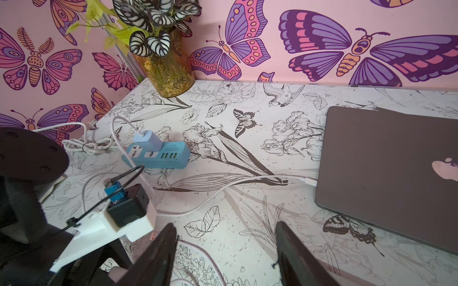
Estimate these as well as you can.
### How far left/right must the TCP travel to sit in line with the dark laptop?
24.6 cm right to line up with the dark laptop.

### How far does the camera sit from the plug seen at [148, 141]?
The camera is 33.8 cm from the plug seen at [148, 141].

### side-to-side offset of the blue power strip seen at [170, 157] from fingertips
I'd say 11.8 cm left.

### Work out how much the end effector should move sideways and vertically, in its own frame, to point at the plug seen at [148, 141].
In the end effector's frame, pointing the fingers straight at the plug seen at [148, 141] calls for a shift of 16.2 cm left and 6.5 cm down.

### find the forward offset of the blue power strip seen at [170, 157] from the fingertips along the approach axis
23.1 cm forward.

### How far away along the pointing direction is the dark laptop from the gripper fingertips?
Estimated 13.4 cm.

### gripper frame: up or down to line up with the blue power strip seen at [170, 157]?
For pointing at the blue power strip seen at [170, 157], the required vertical shift in the gripper's frame is down.

